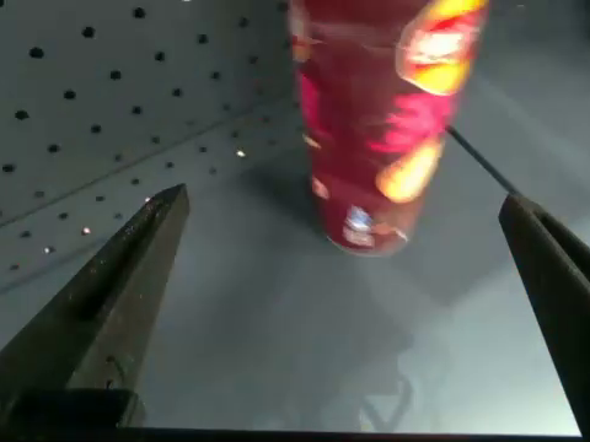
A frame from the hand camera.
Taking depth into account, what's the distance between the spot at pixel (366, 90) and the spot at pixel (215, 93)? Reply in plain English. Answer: The Euclidean distance from the spot at pixel (366, 90) to the spot at pixel (215, 93) measures 0.119 meters.
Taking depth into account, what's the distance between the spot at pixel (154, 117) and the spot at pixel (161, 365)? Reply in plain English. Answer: The Euclidean distance from the spot at pixel (154, 117) to the spot at pixel (161, 365) measures 0.142 meters.
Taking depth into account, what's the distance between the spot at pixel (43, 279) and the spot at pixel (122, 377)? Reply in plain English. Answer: The Euclidean distance from the spot at pixel (43, 279) to the spot at pixel (122, 377) measures 0.225 meters.
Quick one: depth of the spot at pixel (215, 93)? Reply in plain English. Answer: The spot at pixel (215, 93) sits 0.234 meters from the camera.
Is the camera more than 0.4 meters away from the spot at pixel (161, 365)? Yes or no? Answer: no
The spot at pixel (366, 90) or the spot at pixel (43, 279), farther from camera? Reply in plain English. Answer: Of the two, the spot at pixel (366, 90) and the spot at pixel (43, 279), the farther is the spot at pixel (43, 279).
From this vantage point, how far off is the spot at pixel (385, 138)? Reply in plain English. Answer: The estimated depth of the spot at pixel (385, 138) from the camera is 0.161 meters.
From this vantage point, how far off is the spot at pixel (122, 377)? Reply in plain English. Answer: The depth of the spot at pixel (122, 377) is 0.084 meters.
